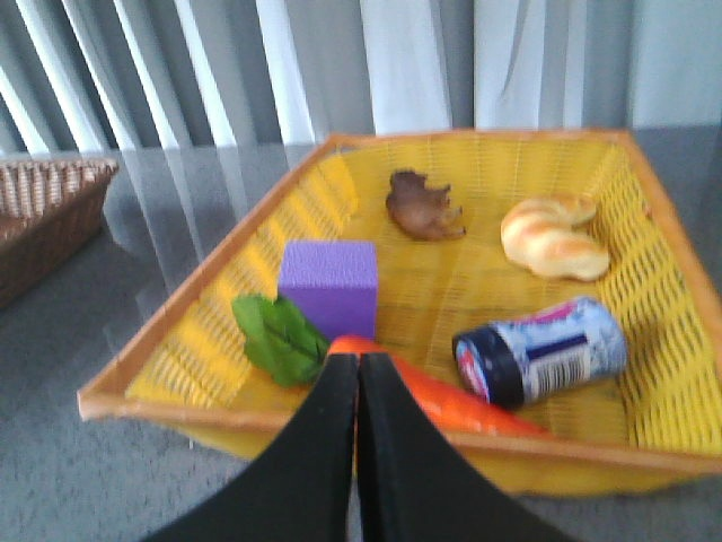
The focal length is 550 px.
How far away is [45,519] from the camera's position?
0.979 ft

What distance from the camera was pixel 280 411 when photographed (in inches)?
12.82

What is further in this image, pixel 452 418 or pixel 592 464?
pixel 452 418

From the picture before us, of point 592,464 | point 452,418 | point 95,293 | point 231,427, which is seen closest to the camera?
point 592,464

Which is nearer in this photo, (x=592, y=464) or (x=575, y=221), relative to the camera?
(x=592, y=464)

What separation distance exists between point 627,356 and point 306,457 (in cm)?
29.6

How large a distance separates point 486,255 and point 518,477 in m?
0.243

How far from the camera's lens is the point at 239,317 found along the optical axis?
1.034 ft

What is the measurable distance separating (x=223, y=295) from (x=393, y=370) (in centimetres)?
26.8

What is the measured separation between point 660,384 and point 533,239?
0.514 ft

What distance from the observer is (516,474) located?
0.775ft

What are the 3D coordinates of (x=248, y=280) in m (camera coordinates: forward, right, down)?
(0.380, -0.074, 0.016)

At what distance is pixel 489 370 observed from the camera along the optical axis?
0.946 feet

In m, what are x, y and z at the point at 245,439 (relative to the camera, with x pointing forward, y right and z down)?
(0.252, -0.050, 0.082)

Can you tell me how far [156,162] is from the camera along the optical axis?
2.549 ft

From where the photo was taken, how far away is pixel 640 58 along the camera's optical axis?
637 millimetres

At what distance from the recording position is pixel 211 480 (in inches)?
12.20

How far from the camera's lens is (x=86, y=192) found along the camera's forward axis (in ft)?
1.853

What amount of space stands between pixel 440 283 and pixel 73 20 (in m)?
0.635

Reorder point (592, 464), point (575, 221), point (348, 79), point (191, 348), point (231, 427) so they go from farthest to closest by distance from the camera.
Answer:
1. point (348, 79)
2. point (575, 221)
3. point (191, 348)
4. point (231, 427)
5. point (592, 464)

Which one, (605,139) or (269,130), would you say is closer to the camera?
(605,139)

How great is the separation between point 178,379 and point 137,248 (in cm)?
30.0

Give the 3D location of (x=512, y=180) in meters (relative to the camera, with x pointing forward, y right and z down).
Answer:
(0.535, 0.149, -0.075)
